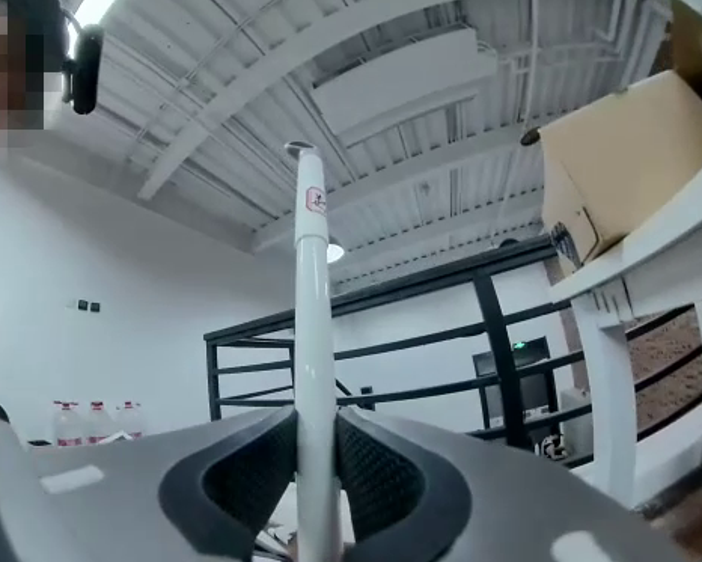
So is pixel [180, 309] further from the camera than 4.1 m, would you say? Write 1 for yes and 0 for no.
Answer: 0
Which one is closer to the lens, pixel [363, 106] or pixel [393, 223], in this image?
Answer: Pixel [363, 106].
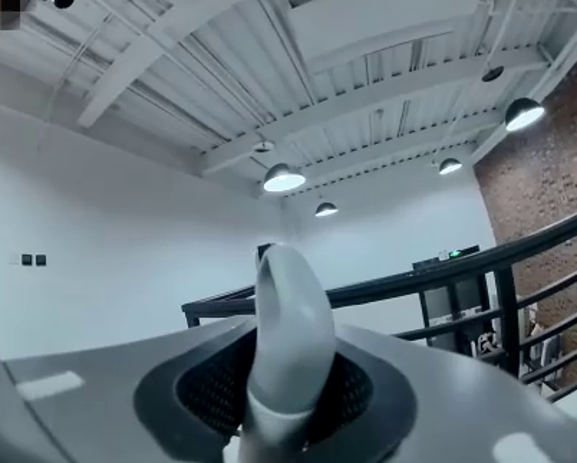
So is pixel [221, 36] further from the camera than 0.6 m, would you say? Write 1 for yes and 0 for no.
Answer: 1
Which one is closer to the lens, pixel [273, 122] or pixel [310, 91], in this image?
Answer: Pixel [310, 91].
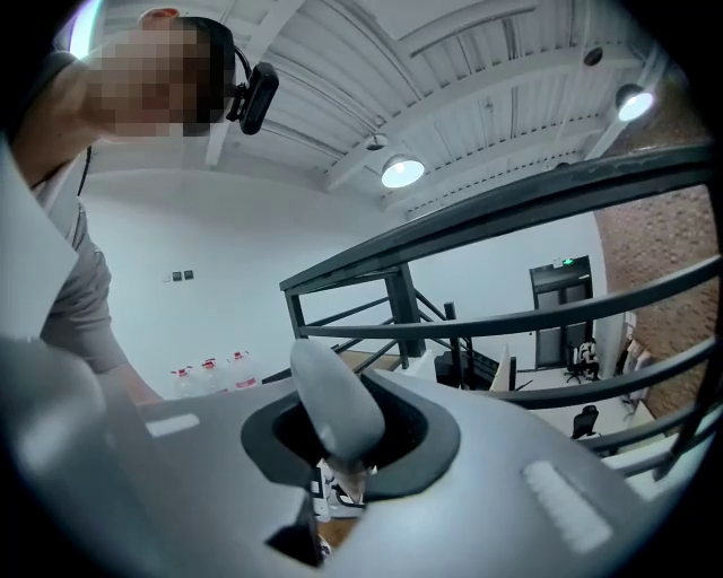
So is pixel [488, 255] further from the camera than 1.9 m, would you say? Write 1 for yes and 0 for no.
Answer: 1
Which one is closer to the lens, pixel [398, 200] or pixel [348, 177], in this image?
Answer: Pixel [348, 177].
